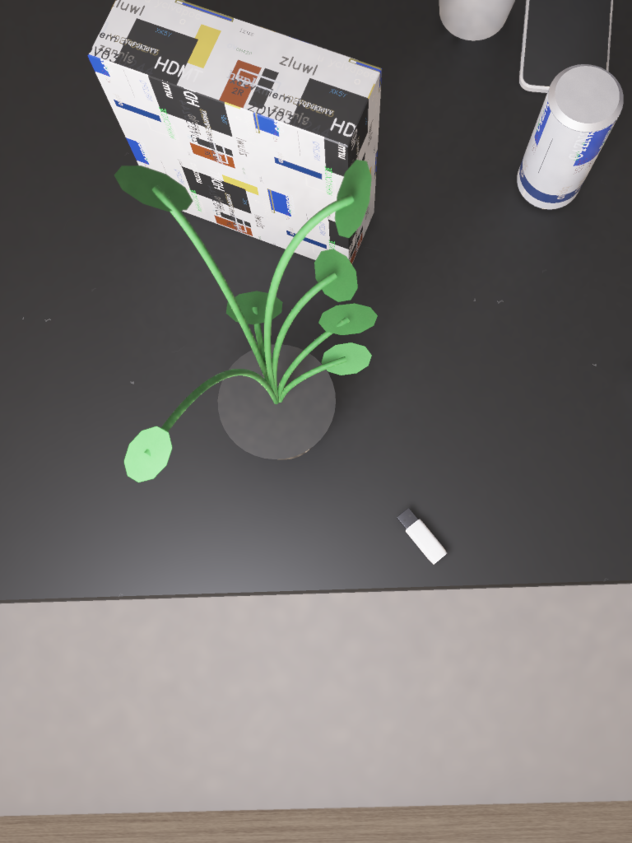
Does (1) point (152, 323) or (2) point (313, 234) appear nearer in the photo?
(2) point (313, 234)

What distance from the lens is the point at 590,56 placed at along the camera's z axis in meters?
0.796

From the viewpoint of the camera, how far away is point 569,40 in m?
0.799

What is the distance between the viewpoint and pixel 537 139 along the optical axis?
2.287 ft

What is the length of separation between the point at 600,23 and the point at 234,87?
1.305 ft

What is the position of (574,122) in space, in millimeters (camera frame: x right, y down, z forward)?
(182, -210, 647)

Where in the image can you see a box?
(241,117)

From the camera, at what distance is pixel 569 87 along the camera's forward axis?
0.652 metres

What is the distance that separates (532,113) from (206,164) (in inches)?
11.92

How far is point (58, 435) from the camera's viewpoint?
2.465 ft

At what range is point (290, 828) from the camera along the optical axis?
1358 millimetres

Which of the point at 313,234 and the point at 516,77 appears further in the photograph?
the point at 516,77

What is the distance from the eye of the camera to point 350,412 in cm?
74.6

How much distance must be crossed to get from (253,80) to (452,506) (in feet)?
1.149

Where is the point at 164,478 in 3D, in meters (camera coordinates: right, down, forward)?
(-0.121, 0.046, 0.740)

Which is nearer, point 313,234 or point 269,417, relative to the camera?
point 269,417

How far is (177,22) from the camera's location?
58.8cm

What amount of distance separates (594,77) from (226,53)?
0.264 meters
